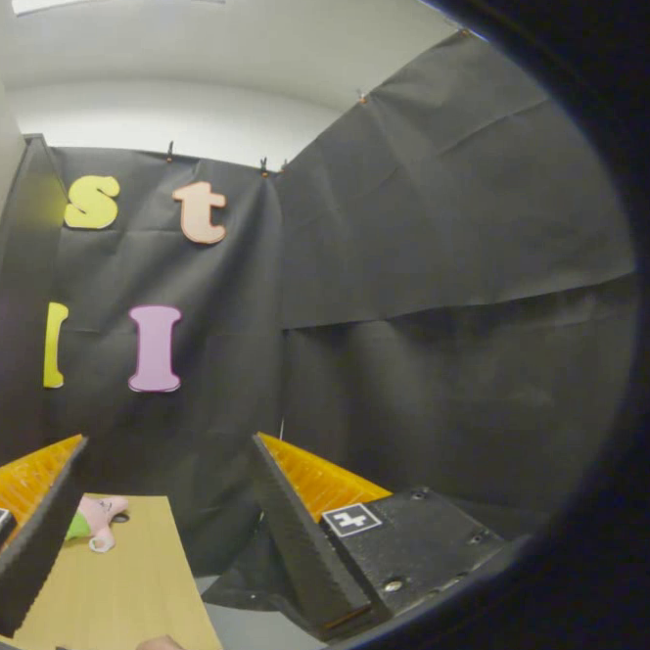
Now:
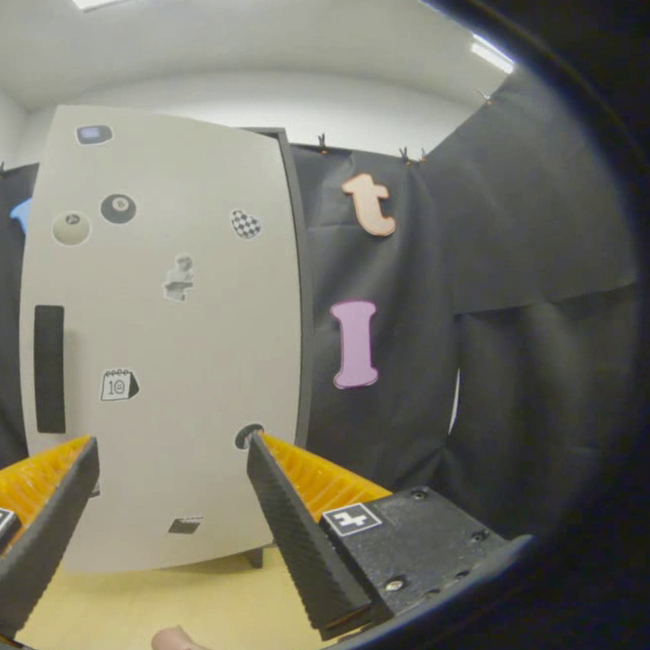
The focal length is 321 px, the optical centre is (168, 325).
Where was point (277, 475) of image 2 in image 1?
on the gripper
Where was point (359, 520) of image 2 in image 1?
on the gripper
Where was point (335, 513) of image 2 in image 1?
on the gripper
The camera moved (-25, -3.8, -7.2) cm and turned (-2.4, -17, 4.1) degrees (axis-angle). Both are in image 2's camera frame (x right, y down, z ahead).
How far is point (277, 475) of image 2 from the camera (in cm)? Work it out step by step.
Same point in image 1: it moves with the camera, so can't triangulate
Depth: about 11.0 cm
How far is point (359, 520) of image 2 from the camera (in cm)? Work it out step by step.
Same point in image 1: it moves with the camera, so can't triangulate
Depth: about 6.3 cm
